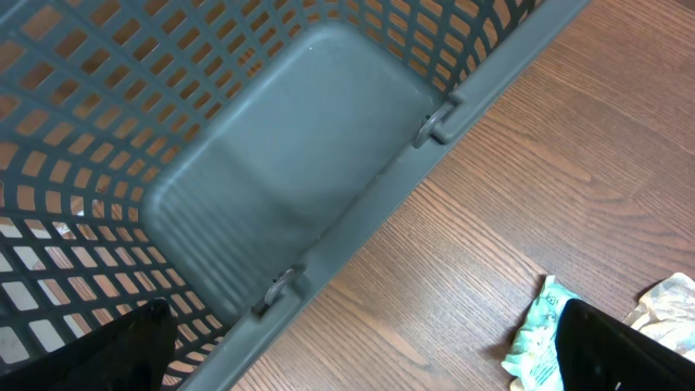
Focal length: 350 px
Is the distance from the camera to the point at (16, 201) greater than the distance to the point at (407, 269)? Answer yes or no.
no

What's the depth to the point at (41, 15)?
The depth is 26.1 cm.

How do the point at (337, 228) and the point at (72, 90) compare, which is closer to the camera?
Going with the point at (337, 228).

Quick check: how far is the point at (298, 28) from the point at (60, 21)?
The distance is about 25.0 cm.

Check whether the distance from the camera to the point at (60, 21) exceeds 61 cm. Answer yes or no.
no

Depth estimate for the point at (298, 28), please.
About 44.4 cm from the camera.

